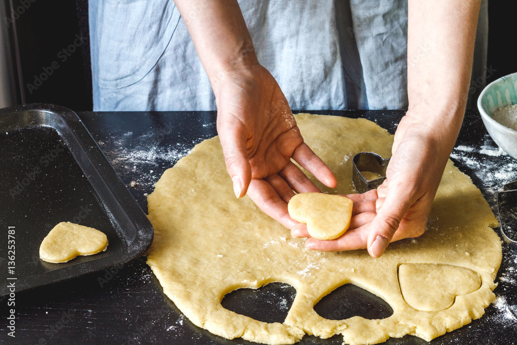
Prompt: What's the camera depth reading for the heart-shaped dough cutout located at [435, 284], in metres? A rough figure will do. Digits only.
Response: 0.60

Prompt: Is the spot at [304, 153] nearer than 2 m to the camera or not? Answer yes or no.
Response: yes

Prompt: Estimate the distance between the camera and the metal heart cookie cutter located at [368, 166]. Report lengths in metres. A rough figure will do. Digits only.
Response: 0.74

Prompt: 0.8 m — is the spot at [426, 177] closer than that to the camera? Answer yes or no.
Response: yes

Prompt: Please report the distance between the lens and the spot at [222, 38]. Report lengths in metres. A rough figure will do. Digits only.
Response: 0.71

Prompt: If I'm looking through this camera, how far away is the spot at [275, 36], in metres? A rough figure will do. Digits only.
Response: 0.80

